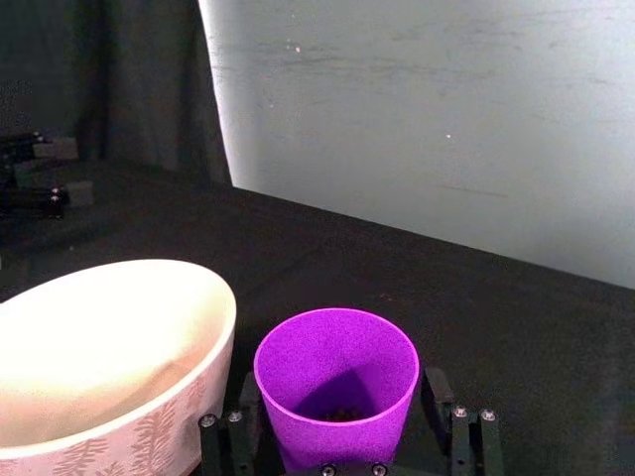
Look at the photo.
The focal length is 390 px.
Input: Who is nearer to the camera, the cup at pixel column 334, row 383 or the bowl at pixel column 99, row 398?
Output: the cup
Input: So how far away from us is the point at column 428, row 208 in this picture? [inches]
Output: approx. 29.2 in
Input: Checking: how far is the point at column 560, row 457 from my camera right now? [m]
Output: approx. 0.211 m
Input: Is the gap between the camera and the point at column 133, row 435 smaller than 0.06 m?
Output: no
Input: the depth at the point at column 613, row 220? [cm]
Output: approx. 57.0 cm
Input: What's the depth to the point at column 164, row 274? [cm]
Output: approx. 24.4 cm
